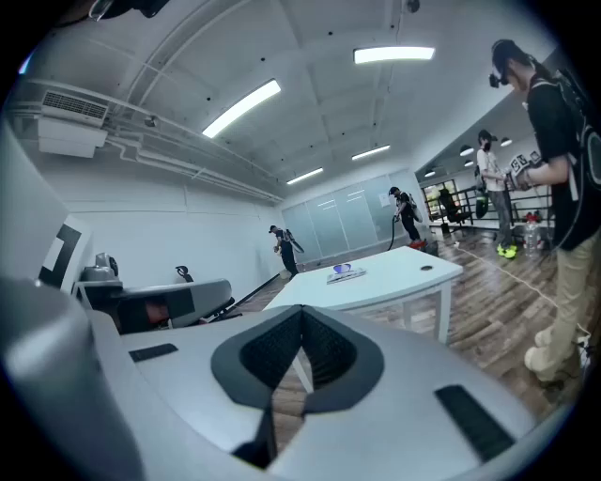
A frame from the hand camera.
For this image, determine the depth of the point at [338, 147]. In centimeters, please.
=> approximately 410.7 cm
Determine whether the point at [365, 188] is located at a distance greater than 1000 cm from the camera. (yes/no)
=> no
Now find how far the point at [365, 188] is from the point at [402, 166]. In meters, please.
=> approximately 1.615 m
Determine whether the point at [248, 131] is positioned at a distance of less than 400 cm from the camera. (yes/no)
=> yes
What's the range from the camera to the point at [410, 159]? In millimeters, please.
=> approximately 3824 mm
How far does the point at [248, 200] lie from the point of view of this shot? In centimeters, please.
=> approximately 420.9 cm
